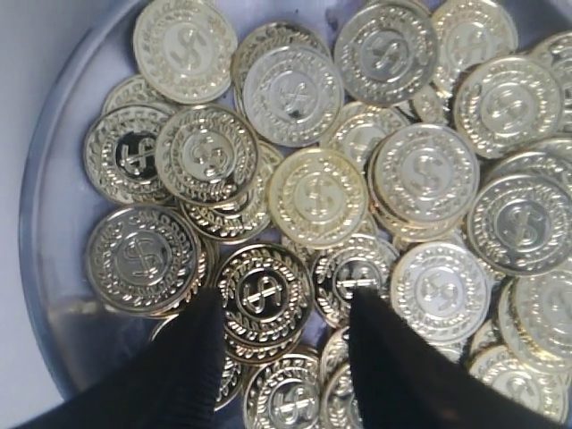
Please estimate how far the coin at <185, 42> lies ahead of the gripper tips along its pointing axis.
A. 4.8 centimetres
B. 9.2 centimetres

A. 4.8 centimetres

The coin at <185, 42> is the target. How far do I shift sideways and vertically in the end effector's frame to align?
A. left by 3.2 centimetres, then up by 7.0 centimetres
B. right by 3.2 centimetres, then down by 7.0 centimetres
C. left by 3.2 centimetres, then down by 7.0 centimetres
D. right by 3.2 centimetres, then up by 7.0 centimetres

A. left by 3.2 centimetres, then up by 7.0 centimetres

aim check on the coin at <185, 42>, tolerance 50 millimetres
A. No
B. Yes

A. No

